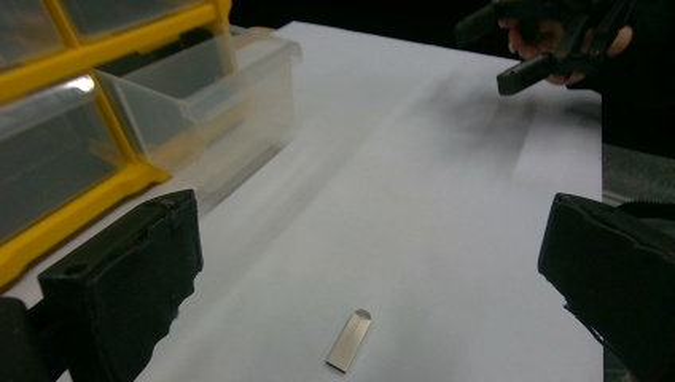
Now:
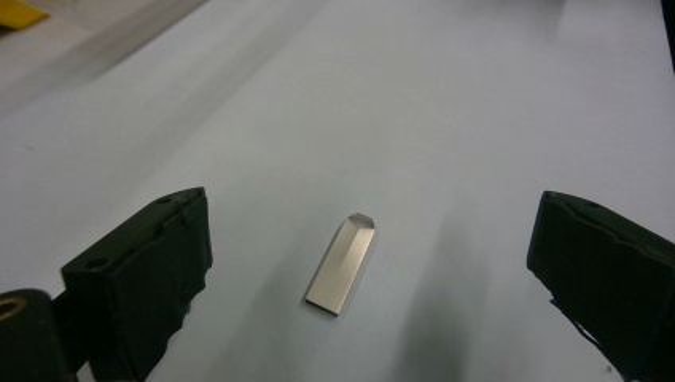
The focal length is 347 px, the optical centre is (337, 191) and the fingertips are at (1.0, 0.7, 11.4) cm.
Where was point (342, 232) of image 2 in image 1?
[351, 321]
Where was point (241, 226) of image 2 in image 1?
[289, 315]
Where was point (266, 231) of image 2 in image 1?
[304, 318]
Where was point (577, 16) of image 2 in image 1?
[531, 159]
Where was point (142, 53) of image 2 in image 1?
[232, 197]
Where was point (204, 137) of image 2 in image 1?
[269, 257]
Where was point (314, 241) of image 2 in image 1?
[333, 326]
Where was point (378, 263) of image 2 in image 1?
[371, 343]
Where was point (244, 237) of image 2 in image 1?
[290, 322]
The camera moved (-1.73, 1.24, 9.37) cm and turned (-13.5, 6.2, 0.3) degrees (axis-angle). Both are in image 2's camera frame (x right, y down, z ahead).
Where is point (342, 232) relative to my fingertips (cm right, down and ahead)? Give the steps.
In image 1: (351, 321)
Lens distortion: small
Corrected for the turn = (351, 321) rotated by (13.5, -6.2, -0.3) degrees = (314, 234)
Shift in x = 314 − 342 = -28 px
Pixels from centre = 314 − 337 = -23 px
Depth = (focal length × move right − pixels from centre × move ahead) / shift = (347 × (-1.73) − (-23) × 9.37) / (-28) = (-600.31 − (-215.51)) / (-28) = -384.8 / (-28) = 13.7 cm
Right of the camera = (x − centre x) × depth / focal length = (342 − 337) × 13.7 / 347 = 0.2 cm
Down from the camera = (y − centre y) × depth / focal length = (232 − 191) × 13.7 / 347 = 1.6 cm
From the fingertips = (right, down, depth) − fingertips = (0.2, 1.6, 13.7) − (1.0, 0.7, 11.4) = (-0.8, 0.9, 2.3) cm
If I closed now, would that point be between the fingertips? no
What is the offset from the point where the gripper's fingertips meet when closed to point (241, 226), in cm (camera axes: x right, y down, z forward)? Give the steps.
In image 1: (289, 315)
Lens distortion: small, but there's too little parallax to triangulate reliably
Depth by eye ≈ 13.1 cm
Right of the camera = (x − centre x) × depth / focal length = (241 − 337) × 13.1 / 347 = -3.6 cm
Down from the camera = (y − centre y) × depth / focal length = (226 − 191) × 13.1 / 347 = 1.3 cm
From the fingertips = (right, down, depth) − fingertips = (-3.6, 1.3, 13.1) − (1.0, 0.7, 11.4) = (-4.6, 0.6, 1.7) cm
If I closed now, would that point be between the fingertips? maybe
